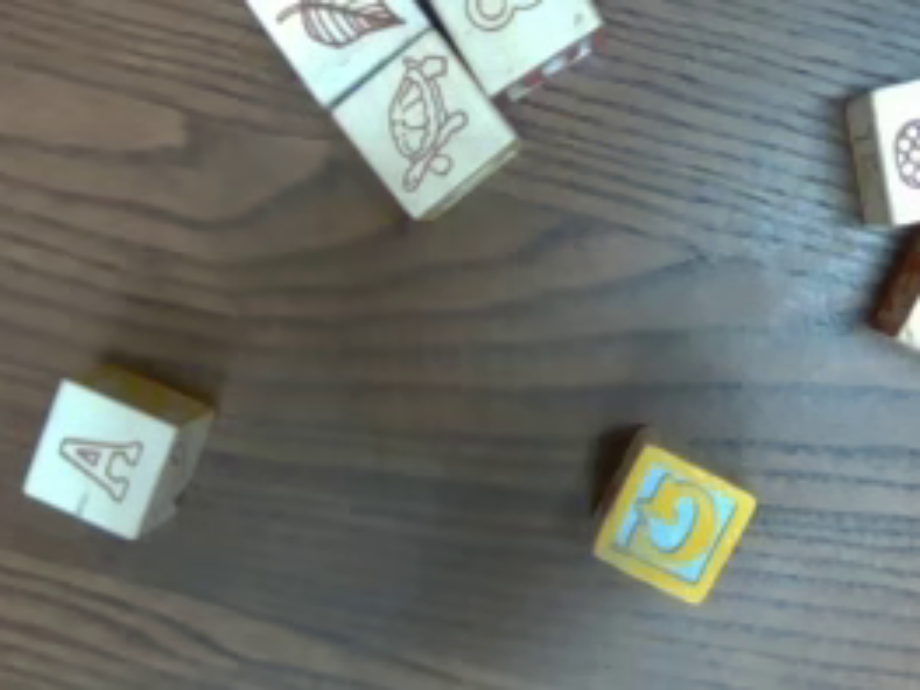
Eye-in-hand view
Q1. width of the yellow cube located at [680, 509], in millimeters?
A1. 32 millimeters.

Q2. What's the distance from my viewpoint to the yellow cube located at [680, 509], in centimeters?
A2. 27 centimeters.

